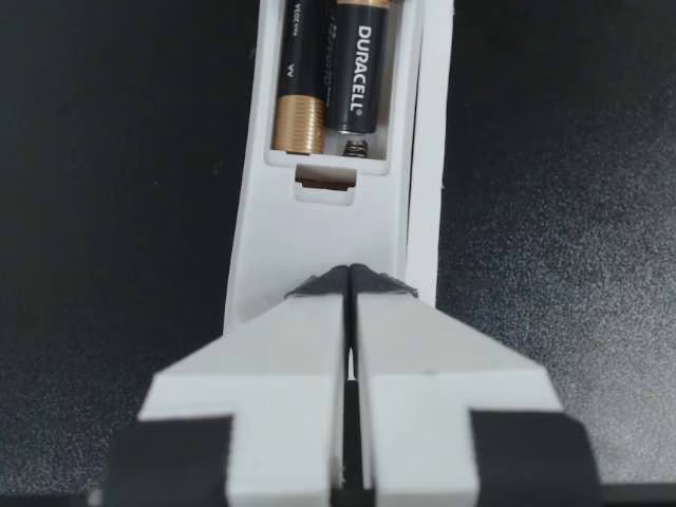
Give me the depth of pixel x=333, y=36. Report lengths in cm. Return JSON. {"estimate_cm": 18.4}
Locate the small spring and estimate the distance from the camera (cm). Return JSON. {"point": [355, 147], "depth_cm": 18.3}
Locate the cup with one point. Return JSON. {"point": null}
what depth is pixel x=568, y=50 at
Report lengths in cm. Return JSON. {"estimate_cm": 20.8}
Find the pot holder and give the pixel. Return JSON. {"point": null}
